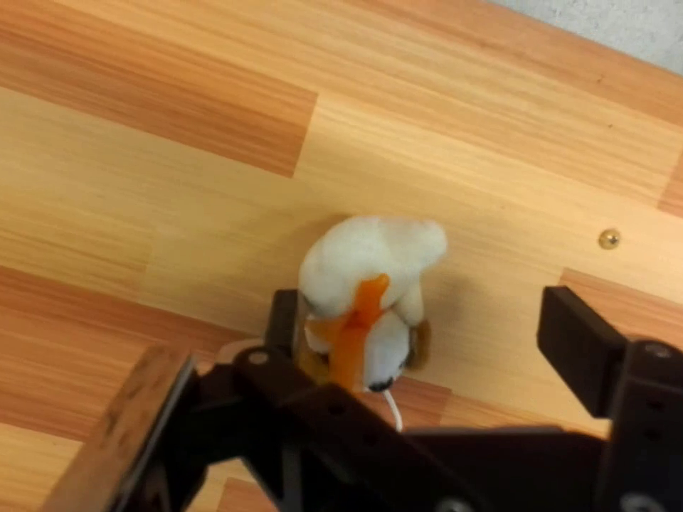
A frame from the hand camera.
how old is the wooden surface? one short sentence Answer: Can't tell its age from a photo.
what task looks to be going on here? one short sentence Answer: The gripper seems to be picking up or setting down a small soft toy.
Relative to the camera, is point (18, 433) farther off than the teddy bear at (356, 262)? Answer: Yes.
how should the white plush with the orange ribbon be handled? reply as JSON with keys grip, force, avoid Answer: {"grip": "around the soft body", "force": "light", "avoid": "pulling on the ribbon or the thin white cord"}
